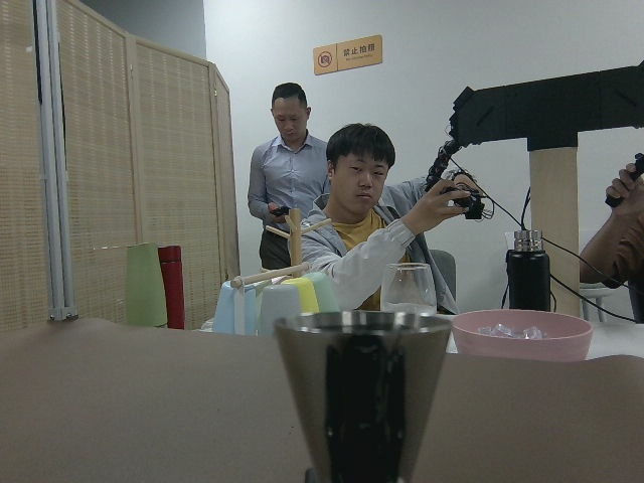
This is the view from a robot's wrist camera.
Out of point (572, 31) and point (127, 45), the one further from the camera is point (572, 31).
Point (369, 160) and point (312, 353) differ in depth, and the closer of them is point (312, 353).
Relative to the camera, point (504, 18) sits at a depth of 2.2m.
